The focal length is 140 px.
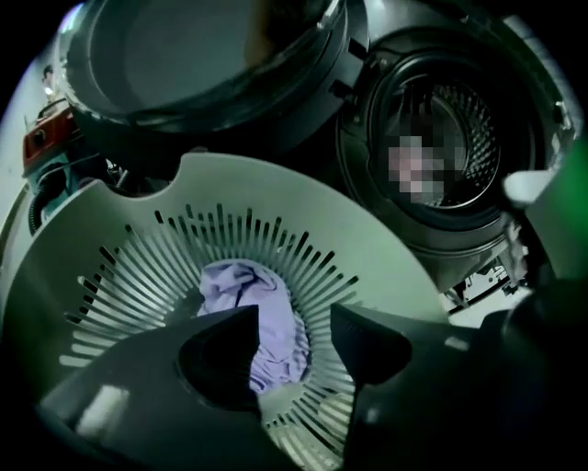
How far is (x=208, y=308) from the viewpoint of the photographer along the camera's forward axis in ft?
0.617

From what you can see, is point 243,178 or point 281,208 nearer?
point 243,178

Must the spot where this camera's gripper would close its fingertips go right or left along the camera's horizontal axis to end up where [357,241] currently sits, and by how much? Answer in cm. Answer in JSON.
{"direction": "right", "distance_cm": 5.9}

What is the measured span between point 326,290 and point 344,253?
72 mm

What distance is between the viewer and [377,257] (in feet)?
0.436

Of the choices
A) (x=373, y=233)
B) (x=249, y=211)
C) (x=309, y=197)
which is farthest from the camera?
(x=249, y=211)

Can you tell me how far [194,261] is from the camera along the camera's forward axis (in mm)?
194

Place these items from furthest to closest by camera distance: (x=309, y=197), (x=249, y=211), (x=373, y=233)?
(x=249, y=211), (x=309, y=197), (x=373, y=233)

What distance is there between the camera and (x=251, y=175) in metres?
0.141

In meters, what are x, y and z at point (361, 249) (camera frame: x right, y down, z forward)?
(0.072, 0.013, 0.143)

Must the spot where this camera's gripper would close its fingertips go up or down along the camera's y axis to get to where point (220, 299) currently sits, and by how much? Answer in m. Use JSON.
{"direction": "down", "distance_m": 0.040}

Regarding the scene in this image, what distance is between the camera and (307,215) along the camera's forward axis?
0.161m

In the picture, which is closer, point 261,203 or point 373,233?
point 373,233

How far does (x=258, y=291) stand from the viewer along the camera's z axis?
0.207 meters

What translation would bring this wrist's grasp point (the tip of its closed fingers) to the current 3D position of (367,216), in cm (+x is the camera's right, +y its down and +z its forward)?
(6.2, -7.4, 1.4)

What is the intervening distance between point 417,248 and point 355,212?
293 millimetres

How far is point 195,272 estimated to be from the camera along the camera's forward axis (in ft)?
0.666

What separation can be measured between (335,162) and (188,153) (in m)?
0.264

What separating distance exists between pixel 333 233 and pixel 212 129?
8.36 inches

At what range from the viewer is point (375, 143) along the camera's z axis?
0.729 ft

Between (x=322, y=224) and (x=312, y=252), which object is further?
(x=312, y=252)

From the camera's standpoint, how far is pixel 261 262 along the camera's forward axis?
9.11 inches

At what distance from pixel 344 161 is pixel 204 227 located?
0.288 m

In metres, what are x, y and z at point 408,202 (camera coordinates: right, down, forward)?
(0.250, -0.077, 0.253)

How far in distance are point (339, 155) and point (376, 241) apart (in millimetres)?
219

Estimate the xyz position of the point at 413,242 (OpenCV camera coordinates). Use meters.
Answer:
(0.291, 0.011, 0.280)

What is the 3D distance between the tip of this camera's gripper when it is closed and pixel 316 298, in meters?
0.117
